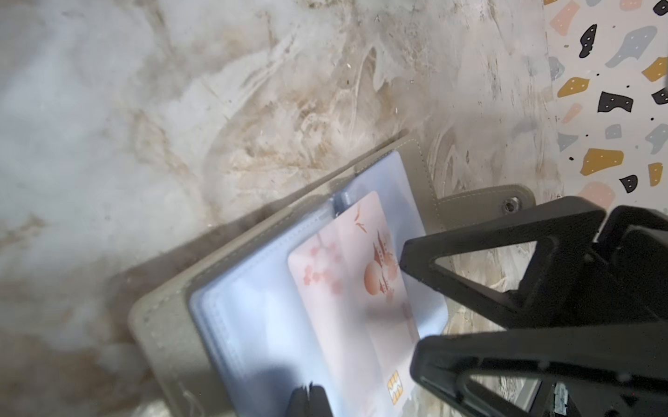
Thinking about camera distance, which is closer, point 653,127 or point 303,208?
point 303,208

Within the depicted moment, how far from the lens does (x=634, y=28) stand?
0.528 metres

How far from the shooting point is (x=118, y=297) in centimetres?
7.2

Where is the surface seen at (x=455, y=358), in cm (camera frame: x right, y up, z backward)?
(3.6, -4.2, -9.4)

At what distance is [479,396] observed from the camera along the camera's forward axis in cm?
9.5

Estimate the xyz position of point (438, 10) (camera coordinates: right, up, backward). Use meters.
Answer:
(0.070, 0.127, -0.232)

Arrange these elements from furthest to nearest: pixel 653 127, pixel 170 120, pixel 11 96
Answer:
pixel 653 127 > pixel 170 120 > pixel 11 96

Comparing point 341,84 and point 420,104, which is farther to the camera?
point 420,104

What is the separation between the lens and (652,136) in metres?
0.531

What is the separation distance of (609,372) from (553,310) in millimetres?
77

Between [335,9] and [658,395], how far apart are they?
0.161m

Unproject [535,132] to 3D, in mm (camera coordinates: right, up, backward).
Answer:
(247, 86, -419)

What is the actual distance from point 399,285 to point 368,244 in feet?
0.090

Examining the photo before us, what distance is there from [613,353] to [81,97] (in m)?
0.141

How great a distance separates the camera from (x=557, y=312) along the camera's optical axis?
15.3 centimetres

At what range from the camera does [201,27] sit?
97mm

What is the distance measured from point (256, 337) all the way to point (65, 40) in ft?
0.278

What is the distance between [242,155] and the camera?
103 mm

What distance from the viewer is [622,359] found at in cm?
7.9

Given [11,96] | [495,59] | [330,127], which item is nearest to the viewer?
[11,96]

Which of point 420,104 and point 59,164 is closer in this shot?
point 59,164

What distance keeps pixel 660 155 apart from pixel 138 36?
70.4cm

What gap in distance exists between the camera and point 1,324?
5.7 cm
